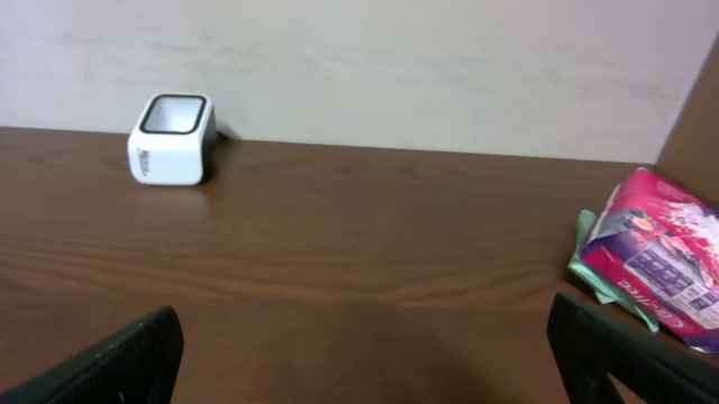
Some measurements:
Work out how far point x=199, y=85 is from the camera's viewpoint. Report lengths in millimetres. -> 538 millimetres, roughly.
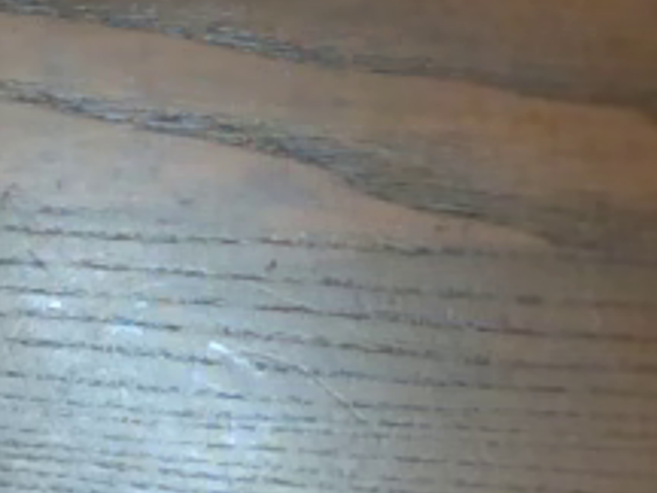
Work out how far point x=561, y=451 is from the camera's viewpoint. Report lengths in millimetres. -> 176 millimetres, roughly.
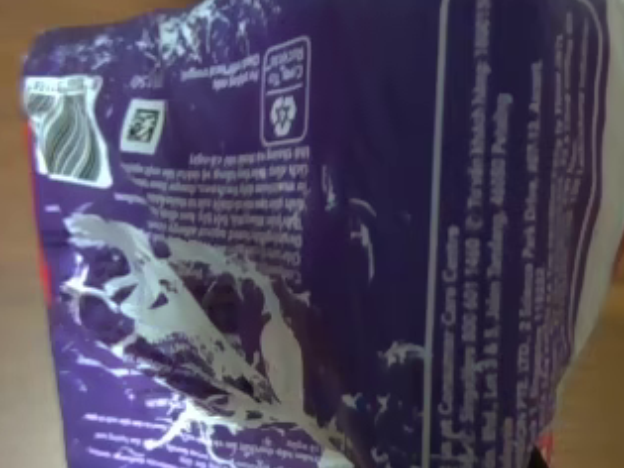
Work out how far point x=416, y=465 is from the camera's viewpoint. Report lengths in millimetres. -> 59 millimetres, roughly.
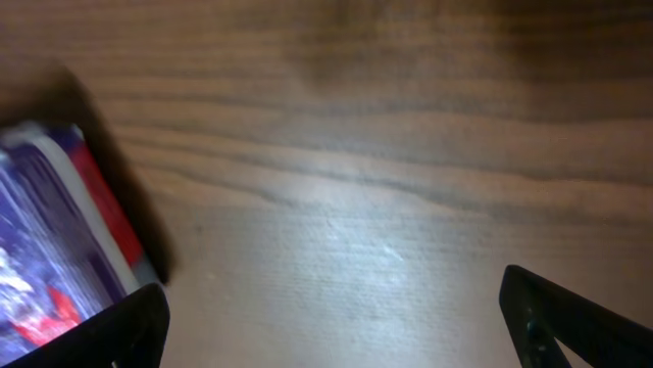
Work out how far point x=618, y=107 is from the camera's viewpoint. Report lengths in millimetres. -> 128 millimetres, roughly.
